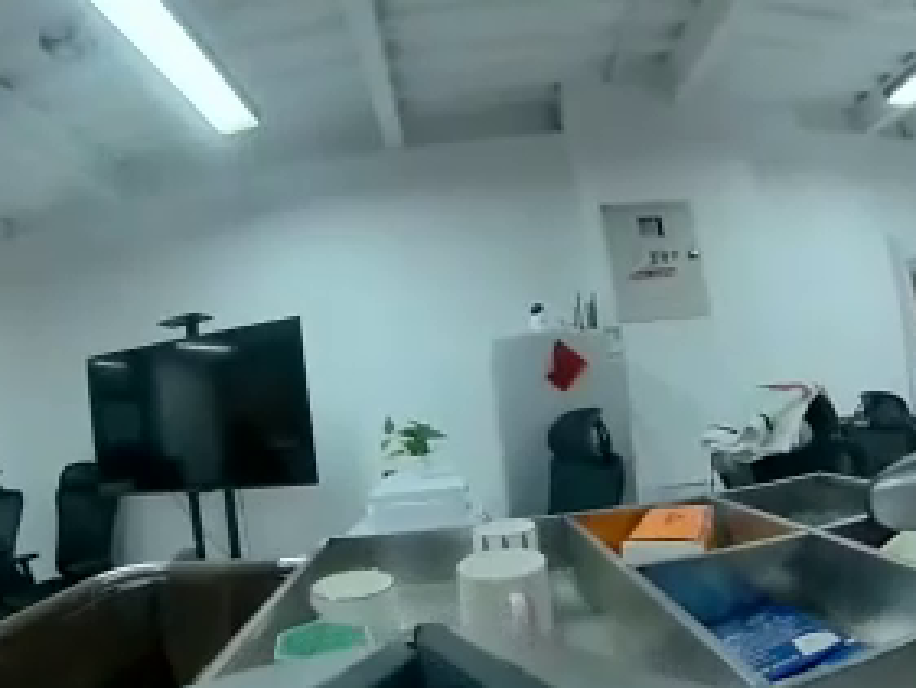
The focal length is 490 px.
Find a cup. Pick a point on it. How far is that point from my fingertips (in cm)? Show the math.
Where the fingertips would meet: pixel (443, 617), depth ≈ 11.0 cm
Cup: pixel (503, 588), depth ≈ 40.7 cm
Ahead = object depth − fingertip depth = 40.7 − 11.0 = 29.7 cm
Right of the fingertips ≈ 7.4 cm
Down from the fingertips ≈ 11.8 cm
Total distance = √(ahead² + right² + down²) = √(29.7² + 7.4² + 11.8²) = 32.8 cm
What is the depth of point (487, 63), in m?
2.153
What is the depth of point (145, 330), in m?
2.669
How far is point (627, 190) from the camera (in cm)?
219.9
